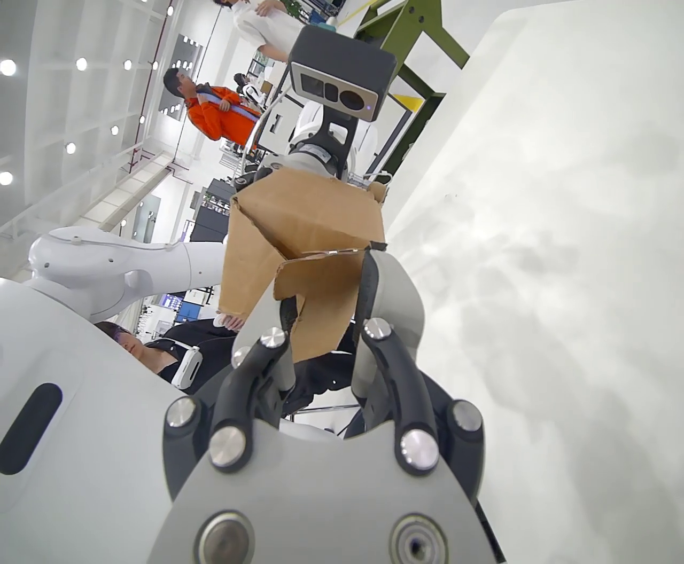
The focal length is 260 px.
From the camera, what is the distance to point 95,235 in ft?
1.224

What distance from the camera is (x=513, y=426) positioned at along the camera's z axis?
27.7 centimetres

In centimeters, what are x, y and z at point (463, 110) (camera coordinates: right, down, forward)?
(27.6, -33.0, 48.2)

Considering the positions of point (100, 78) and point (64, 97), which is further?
point (100, 78)

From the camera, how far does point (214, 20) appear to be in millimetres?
4858

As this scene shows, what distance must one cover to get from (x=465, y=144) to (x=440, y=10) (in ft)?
0.926

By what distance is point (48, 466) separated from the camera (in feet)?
0.586

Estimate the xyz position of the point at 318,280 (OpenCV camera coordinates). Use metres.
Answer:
(-0.004, 0.003, 0.120)

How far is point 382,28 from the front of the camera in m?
0.605

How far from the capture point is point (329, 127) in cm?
23.7

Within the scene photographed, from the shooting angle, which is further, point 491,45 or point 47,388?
point 491,45

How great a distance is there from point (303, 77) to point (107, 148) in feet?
23.462

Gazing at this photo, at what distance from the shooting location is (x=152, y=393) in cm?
28.1

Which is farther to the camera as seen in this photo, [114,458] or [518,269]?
[518,269]

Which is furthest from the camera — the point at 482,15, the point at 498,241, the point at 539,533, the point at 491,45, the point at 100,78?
the point at 100,78

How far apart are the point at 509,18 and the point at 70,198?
6.530 m

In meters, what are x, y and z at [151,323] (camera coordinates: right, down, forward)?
(-3.096, 0.853, 4.550)

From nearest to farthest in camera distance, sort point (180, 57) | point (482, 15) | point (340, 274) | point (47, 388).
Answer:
1. point (340, 274)
2. point (47, 388)
3. point (482, 15)
4. point (180, 57)

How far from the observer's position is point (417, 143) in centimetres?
58.6

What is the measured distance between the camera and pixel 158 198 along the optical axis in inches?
224.07

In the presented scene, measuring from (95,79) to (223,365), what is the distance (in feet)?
19.841

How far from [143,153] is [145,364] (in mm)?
6817

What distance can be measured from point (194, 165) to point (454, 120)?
6819mm
